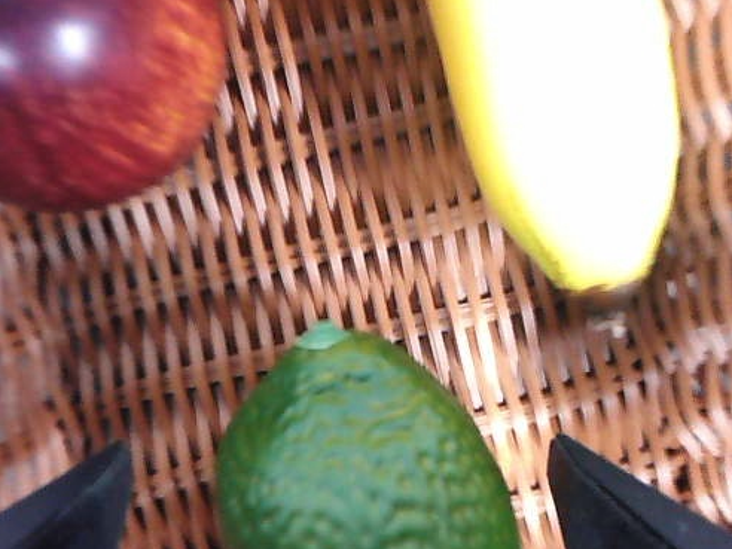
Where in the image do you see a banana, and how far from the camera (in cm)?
(563,103), 12.0 cm

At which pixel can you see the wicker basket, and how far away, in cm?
(347, 235), 16.0 cm

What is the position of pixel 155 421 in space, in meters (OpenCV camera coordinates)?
(-0.051, 0.036, 0.161)

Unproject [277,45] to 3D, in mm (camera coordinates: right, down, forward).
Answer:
(-21, -54, 159)

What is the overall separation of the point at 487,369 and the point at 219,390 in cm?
6.5

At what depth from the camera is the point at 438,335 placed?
161 mm

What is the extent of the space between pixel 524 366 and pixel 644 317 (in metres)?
0.030

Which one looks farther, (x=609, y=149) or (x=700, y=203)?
(x=700, y=203)

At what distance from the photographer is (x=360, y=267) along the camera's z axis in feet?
0.526

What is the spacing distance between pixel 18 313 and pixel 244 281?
0.171 feet

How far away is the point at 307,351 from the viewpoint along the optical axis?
0.387 ft

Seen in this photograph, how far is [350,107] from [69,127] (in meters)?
0.070

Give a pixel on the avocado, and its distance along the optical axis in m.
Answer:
(369, 509), 0.101 m

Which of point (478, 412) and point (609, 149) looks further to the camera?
point (478, 412)

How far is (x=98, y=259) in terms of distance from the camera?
15.9 centimetres

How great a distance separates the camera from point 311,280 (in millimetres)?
160

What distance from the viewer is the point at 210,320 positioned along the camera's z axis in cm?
16.1

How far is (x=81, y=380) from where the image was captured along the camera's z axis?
16.1 cm

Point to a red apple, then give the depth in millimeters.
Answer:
(36,63), 100 millimeters

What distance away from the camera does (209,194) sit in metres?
0.160

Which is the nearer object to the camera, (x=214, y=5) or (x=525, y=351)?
(x=214, y=5)
